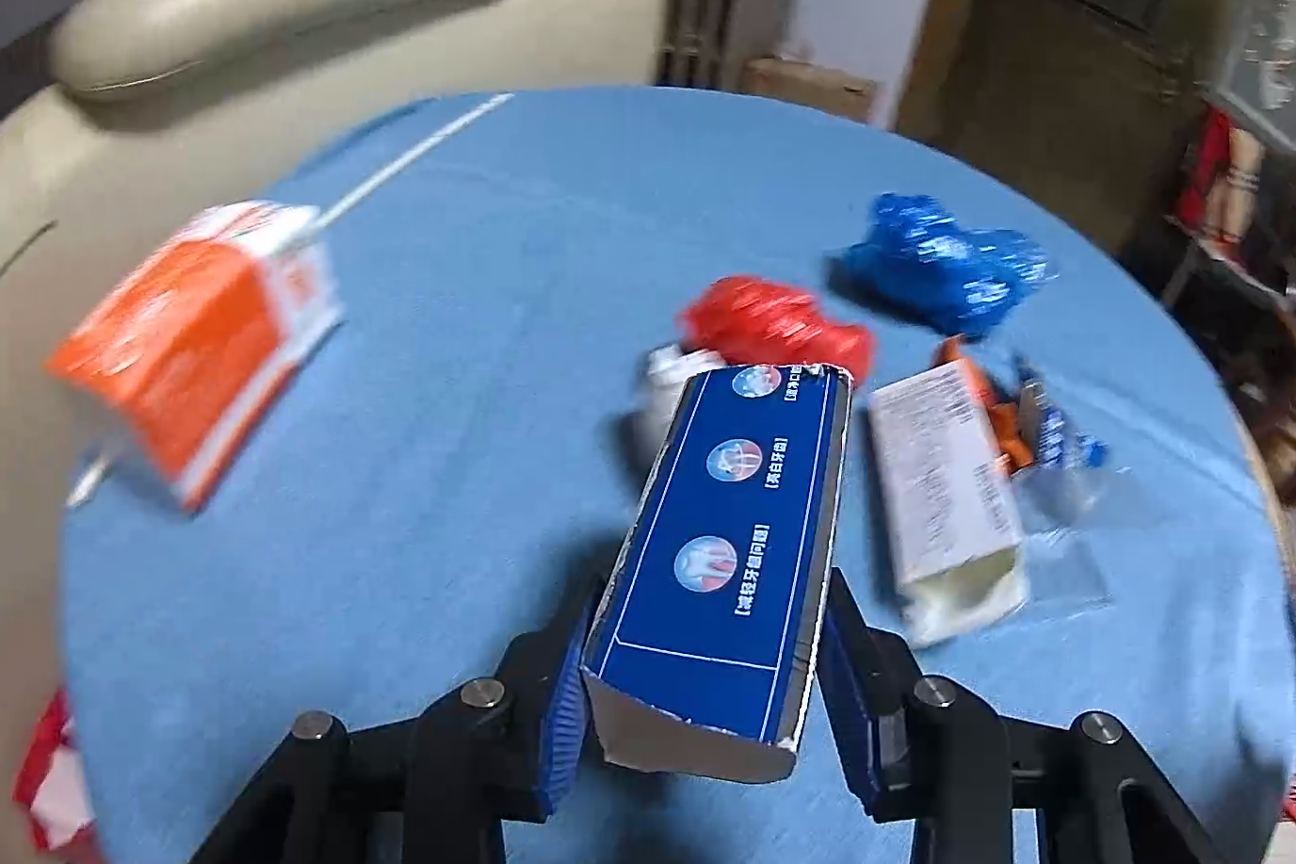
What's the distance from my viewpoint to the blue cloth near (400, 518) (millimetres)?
195 millimetres.
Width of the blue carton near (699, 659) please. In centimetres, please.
3.9 centimetres.
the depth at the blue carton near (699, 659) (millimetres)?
91 millimetres.
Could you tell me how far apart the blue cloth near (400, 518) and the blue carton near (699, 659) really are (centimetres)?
15.3 centimetres.
